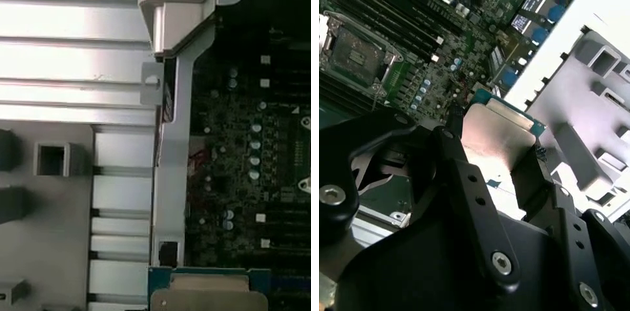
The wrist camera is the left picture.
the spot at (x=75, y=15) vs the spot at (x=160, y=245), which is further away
The spot at (x=75, y=15)
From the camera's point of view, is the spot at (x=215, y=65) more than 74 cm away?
No
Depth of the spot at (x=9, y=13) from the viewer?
40.9 cm
